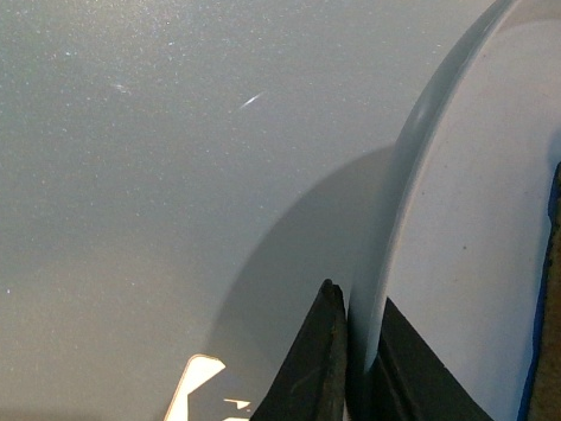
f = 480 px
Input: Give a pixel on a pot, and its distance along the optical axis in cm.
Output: This photo doesn't show any pot.
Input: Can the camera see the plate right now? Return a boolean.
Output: true
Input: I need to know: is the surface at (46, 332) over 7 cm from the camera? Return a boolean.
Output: true
